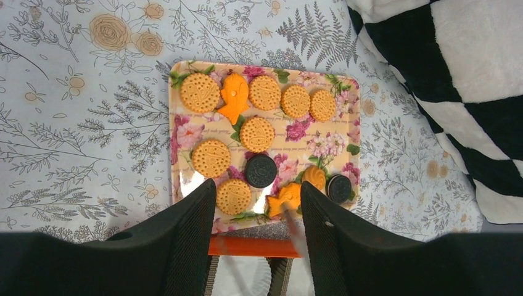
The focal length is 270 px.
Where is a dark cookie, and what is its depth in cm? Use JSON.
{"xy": [260, 168], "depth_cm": 35.8}
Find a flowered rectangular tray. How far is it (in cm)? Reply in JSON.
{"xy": [318, 143], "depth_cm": 41.5}
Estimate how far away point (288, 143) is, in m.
0.390
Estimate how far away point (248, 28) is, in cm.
36.0
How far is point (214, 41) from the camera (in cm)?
34.1
